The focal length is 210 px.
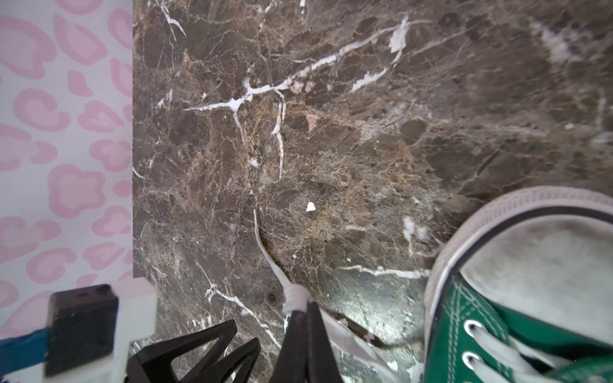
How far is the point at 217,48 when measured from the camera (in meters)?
0.255

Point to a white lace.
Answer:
(294,295)

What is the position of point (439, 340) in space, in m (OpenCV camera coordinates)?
(0.078, 0.081, 0.125)

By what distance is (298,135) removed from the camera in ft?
0.675

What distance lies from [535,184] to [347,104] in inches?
5.13

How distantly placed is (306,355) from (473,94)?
0.167 metres

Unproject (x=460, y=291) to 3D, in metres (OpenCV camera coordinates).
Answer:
(0.084, 0.051, 0.117)

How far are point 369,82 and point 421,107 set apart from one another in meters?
0.044

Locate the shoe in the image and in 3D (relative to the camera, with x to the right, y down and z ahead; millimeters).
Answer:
[531,331], at (108, 62, 102)

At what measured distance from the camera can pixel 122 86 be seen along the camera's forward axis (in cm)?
41.5

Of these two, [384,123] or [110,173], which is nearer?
[384,123]

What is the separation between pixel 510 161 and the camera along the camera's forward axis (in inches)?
5.14

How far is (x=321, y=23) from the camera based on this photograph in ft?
0.613

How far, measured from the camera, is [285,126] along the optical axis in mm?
213

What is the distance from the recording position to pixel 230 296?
0.888 ft

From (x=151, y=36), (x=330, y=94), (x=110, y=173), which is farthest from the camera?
(x=110, y=173)

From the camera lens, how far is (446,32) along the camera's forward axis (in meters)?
0.143

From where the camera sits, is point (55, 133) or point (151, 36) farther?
point (55, 133)

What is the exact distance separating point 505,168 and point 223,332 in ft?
0.863
